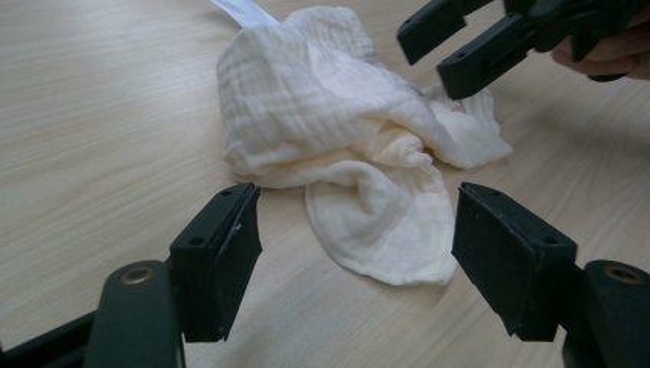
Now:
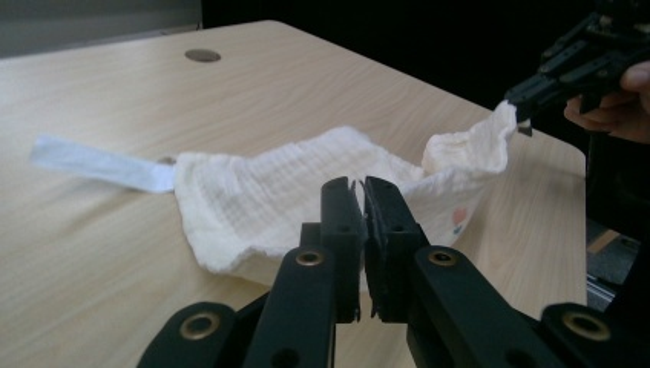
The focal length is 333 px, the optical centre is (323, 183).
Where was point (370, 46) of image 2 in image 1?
out of view
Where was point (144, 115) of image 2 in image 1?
out of view
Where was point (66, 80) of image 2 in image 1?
out of view
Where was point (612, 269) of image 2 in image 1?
out of view
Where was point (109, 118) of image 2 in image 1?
out of view
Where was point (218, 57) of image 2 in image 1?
out of view
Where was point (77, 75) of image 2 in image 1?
out of view
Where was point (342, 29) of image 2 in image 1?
out of view
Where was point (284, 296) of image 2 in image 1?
on the gripper
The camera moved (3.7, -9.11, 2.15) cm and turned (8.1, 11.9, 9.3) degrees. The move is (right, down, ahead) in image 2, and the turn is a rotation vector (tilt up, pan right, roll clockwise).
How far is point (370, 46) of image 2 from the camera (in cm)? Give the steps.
Match in image 1: out of view, so can't triangulate
Estimated depth ≈ 104.0 cm
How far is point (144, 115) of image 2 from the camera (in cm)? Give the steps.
Match in image 1: out of view, so can't triangulate
Estimated depth ≈ 35.0 cm
